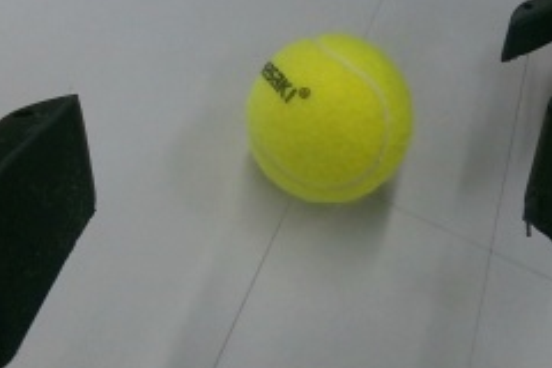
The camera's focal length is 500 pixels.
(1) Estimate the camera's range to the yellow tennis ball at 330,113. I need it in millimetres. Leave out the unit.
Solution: 171
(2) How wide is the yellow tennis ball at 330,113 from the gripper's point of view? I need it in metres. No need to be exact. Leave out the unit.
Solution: 0.06
